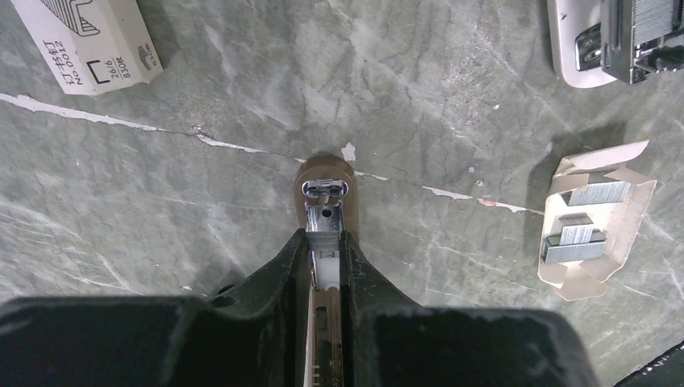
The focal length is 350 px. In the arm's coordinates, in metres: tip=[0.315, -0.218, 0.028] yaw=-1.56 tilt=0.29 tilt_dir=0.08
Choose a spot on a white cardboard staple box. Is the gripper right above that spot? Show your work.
White cardboard staple box: at (577, 277)
Spot straight below the gripper: (328, 221)
Gap right in the image ≈ 0.127 m
Gap up in the image ≈ -0.034 m
Image right, in the arm's axes = (cos(yaw), sin(yaw)) = (cos(-1.56), sin(-1.56)) = (0.011, -1.000)
Image up, in the arm's axes = (-sin(yaw), cos(yaw)) = (1.000, 0.011)
Move = gap right * image right + gap up * image up = 0.127 * (0.011, -1.000) + (-0.034) * (1.000, 0.011) = (-0.033, -0.127) m
Target = tip + move = (0.315, -0.218) + (-0.033, -0.127) = (0.282, -0.345) m
Length of the move = sqrt((-0.033)^2 + (-0.127)^2) = 0.131 m
Lined up (within 0.02 m)? 0.131 >= 0.02, so no
